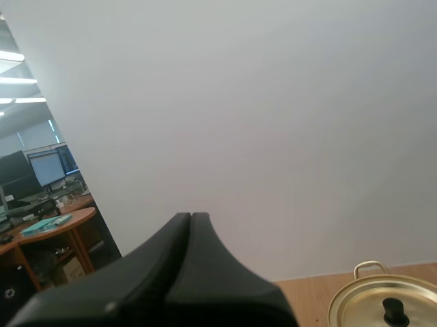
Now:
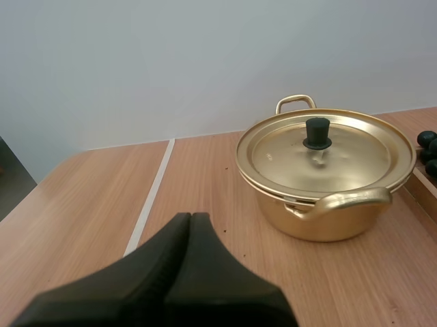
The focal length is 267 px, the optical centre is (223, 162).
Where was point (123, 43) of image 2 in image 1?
[228, 216]
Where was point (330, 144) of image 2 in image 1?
[408, 322]
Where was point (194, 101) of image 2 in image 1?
[282, 253]
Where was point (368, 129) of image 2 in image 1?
out of view
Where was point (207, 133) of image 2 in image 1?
[294, 277]
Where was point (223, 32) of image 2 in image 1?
[301, 205]
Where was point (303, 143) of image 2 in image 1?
[384, 319]
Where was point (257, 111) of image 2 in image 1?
[336, 259]
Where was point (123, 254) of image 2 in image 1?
out of view
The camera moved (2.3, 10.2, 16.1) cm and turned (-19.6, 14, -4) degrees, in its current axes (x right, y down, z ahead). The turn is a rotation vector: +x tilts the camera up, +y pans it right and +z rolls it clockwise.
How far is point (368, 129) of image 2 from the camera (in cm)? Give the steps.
Same point in image 1: out of view, so can't triangulate
Depth ≈ 28.8 cm
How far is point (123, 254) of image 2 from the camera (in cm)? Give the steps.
Same point in image 1: out of view, so can't triangulate
Depth ≈ 28.9 cm
